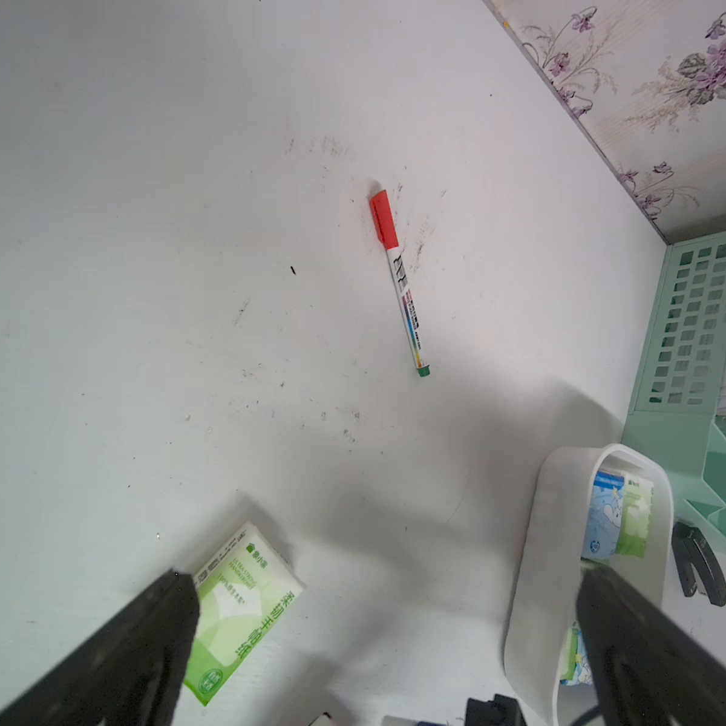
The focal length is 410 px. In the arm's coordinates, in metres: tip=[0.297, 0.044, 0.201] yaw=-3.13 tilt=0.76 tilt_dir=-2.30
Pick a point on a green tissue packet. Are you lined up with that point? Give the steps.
Green tissue packet: pixel (246, 583)
Where the gripper would land if lowered vertically: (223, 461)
Gap right in the image ≈ 0.009 m
Gap up in the image ≈ -0.063 m
Image right, in the arm's axes = (cos(yaw), sin(yaw)) = (cos(-3.13), sin(-3.13)) = (-1.000, -0.012)
Image up, in the arm's axes = (-sin(yaw), cos(yaw)) = (0.012, -1.000)
Move = gap right × image right + gap up × image up = 0.009 × (-1.000, -0.012) + (-0.063) × (0.012, -1.000) = (-0.010, 0.063) m
New position = tip + move = (0.297, 0.044) + (-0.010, 0.063) = (0.287, 0.107) m
Distance to move = √((-0.010)² + 0.063²) = 0.064 m
Lined up (within 0.02 m)? 0.064 ≥ 0.02, so no
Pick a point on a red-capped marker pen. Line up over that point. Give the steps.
Red-capped marker pen: pixel (383, 218)
Where the gripper would land if lowered vertically: (223, 461)
Gap right in the image ≈ 0.112 m
Gap up in the image ≈ 0.168 m
Image right, in the arm's axes = (cos(yaw), sin(yaw)) = (cos(-3.13), sin(-3.13)) = (-1.000, -0.012)
Image up, in the arm's axes = (-sin(yaw), cos(yaw)) = (0.012, -1.000)
Move = gap right × image right + gap up × image up = 0.112 × (-1.000, -0.012) + 0.168 × (0.012, -1.000) = (-0.110, -0.169) m
New position = tip + move = (0.297, 0.044) + (-0.110, -0.169) = (0.187, -0.125) m
Distance to move = √((-0.110)² + (-0.169)²) = 0.202 m
Lined up already (within 0.02 m)? 0.202 ≥ 0.02, so no
